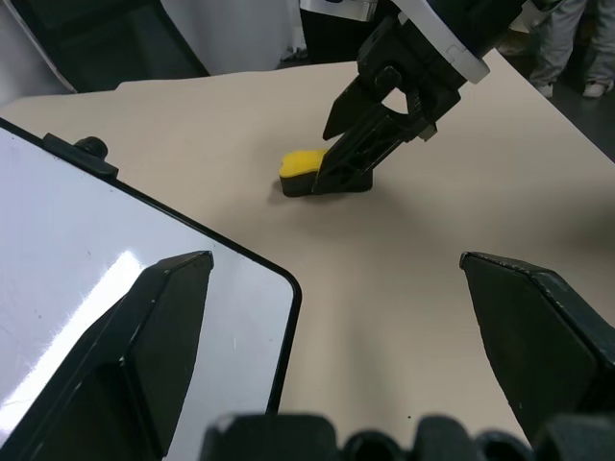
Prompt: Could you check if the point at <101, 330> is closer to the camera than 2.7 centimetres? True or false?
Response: false

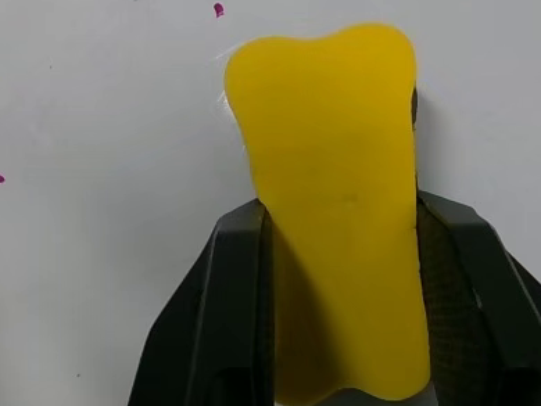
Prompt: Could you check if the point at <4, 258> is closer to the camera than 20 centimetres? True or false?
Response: true

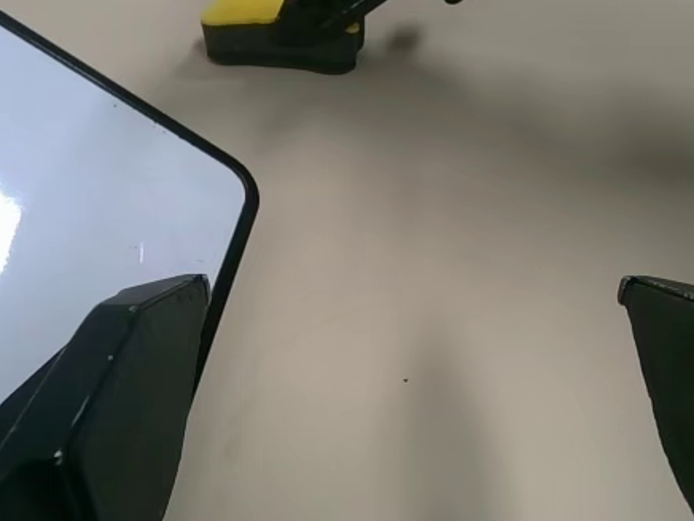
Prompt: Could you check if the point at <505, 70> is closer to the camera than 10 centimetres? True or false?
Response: false

